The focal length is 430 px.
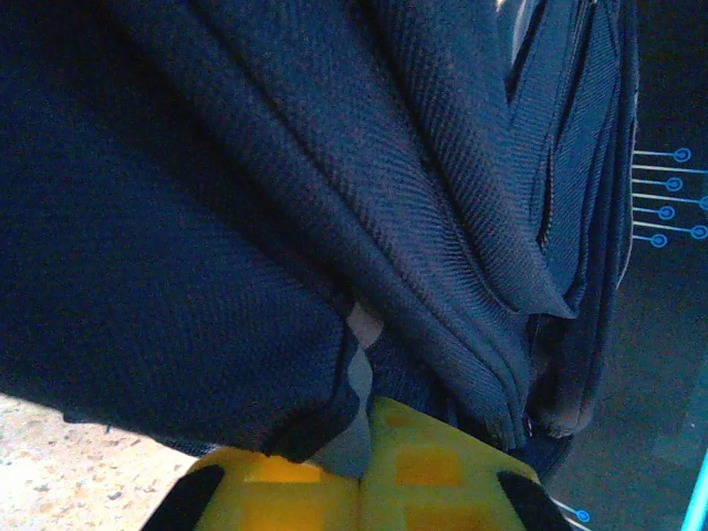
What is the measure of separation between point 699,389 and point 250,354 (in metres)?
0.695

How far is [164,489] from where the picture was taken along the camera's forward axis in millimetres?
150

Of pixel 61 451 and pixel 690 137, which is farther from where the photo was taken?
pixel 690 137

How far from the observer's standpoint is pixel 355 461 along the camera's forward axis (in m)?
0.063

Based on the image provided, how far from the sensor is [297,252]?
0.073 metres

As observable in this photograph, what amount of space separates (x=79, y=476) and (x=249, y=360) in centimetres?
10.1

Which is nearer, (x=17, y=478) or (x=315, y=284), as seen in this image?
(x=315, y=284)

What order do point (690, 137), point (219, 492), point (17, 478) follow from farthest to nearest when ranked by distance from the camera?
1. point (690, 137)
2. point (17, 478)
3. point (219, 492)

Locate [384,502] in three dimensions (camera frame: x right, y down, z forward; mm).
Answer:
(4, 31, 56)

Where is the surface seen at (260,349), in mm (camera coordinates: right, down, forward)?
(-14, 13, 67)

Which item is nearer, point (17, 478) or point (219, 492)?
point (219, 492)

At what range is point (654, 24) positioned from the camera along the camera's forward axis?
0.558 meters

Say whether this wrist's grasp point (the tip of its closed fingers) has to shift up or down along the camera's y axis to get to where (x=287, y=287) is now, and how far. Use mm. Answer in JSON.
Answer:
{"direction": "up", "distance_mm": 31}

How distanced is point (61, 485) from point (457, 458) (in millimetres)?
119

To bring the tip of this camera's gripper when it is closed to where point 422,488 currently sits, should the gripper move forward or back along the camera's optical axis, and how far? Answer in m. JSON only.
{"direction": "back", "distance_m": 0.034}

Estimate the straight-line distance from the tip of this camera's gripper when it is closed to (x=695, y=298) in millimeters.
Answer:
637

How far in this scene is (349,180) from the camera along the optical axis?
0.068m

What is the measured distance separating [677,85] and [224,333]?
69.2 cm

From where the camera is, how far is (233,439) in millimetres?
63

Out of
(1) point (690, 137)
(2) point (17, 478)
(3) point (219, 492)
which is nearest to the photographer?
(3) point (219, 492)

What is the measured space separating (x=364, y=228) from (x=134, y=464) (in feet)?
0.399

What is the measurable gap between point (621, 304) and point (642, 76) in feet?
1.017

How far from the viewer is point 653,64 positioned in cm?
56.0

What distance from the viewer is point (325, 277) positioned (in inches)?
3.04

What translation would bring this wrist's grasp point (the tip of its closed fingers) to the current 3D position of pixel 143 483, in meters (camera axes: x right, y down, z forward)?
(-0.072, 0.039, 0.050)

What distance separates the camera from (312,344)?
71mm

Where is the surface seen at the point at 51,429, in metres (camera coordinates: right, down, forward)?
(-0.083, 0.045, 0.117)
